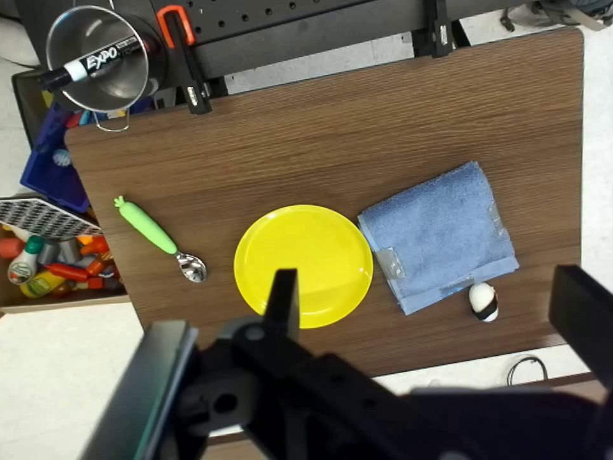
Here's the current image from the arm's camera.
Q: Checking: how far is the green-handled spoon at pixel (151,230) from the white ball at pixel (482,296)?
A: 45 centimeters
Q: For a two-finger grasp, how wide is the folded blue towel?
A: 17 centimeters
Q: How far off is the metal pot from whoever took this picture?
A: 53 centimeters
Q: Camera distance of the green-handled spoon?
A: 59 centimeters
